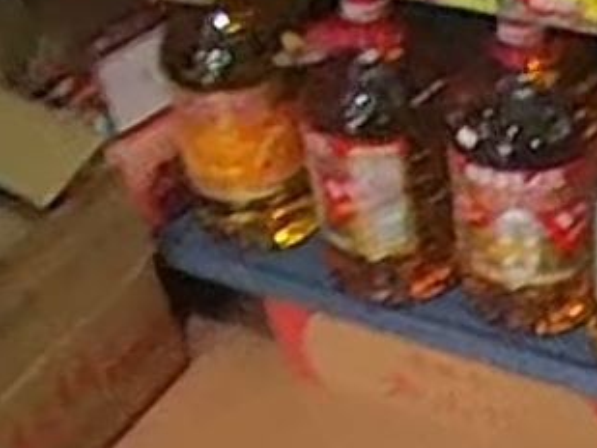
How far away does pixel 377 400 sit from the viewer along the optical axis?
1.572 m

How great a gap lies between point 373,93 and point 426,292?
0.267 metres

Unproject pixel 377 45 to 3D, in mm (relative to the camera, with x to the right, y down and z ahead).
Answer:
(77, -171, 1376)

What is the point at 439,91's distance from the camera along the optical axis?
1.390 metres

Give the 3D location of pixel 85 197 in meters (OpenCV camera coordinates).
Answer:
(-0.225, -0.027, 1.576)

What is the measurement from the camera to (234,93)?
4.900 ft

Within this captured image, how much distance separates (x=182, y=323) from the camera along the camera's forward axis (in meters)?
1.752

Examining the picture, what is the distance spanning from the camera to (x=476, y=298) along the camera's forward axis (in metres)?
1.397

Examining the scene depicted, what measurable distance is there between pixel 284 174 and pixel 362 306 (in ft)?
0.554

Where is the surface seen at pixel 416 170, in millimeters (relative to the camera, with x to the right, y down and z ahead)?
(118, -53, 1425)

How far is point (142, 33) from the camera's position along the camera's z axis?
166.1cm

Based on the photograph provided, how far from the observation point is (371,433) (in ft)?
5.118

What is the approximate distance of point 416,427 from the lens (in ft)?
5.004

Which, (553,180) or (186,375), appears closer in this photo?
(553,180)

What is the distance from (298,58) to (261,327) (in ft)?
1.691

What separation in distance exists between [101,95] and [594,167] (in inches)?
25.51

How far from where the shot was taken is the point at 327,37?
53.73 inches

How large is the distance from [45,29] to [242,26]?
214 mm

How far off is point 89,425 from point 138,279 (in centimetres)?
17.5
